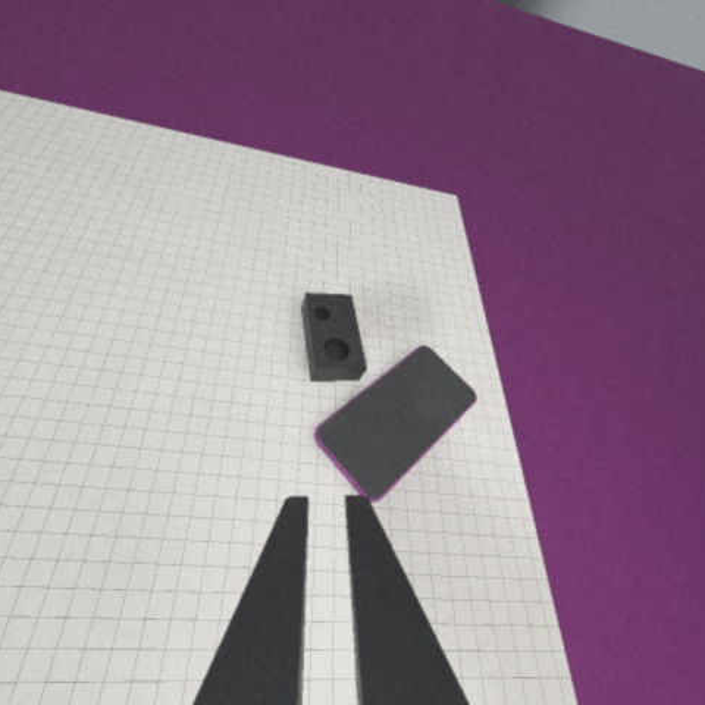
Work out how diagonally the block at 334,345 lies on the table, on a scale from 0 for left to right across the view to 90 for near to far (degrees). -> About 80 deg.
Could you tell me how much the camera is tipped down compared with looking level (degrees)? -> About 54 deg.
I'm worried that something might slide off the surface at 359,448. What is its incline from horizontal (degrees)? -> About 0 deg.
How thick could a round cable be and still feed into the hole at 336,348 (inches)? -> About 1 inch.
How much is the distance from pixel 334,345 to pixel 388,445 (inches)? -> About 4 inches.
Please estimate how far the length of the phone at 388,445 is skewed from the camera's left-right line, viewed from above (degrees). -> About 44 deg.
